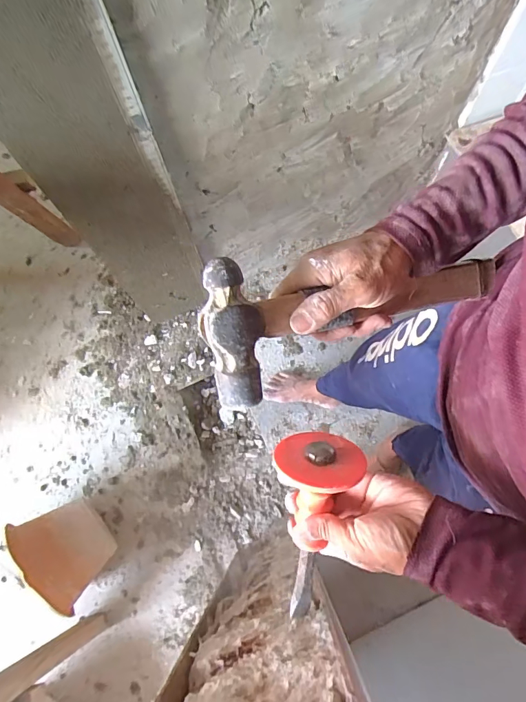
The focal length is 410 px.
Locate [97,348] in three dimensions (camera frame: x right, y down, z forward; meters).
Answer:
(-0.495, -0.006, 1.264)

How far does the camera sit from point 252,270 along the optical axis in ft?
4.234

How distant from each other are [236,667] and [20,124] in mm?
697

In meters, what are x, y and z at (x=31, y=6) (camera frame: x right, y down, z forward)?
(-0.252, -0.375, 0.459)

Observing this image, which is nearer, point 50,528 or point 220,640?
point 220,640

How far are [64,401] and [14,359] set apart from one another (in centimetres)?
20.7

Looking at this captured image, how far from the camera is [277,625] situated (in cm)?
43.5

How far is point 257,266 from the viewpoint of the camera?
1.279 meters

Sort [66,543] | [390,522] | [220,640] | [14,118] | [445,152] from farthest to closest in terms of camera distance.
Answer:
[445,152] → [66,543] → [14,118] → [220,640] → [390,522]

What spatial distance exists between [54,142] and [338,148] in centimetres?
56.8

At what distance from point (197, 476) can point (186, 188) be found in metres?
0.741

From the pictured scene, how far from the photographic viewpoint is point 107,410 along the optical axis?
1.219 m

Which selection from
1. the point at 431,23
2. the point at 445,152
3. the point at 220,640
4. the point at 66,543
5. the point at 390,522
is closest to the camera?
the point at 390,522

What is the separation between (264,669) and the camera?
0.359 meters

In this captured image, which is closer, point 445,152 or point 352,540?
point 352,540

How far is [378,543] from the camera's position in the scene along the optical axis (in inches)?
12.30

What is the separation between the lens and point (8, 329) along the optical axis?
1.287 meters

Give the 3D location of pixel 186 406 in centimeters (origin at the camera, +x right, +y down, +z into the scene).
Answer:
(-22.2, 16.1, 121.7)

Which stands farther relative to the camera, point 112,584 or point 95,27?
point 112,584

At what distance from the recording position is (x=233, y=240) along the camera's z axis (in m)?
1.088

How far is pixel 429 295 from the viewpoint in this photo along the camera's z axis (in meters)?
0.376

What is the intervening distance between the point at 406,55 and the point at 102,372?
1.073 metres

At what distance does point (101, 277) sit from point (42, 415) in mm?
443
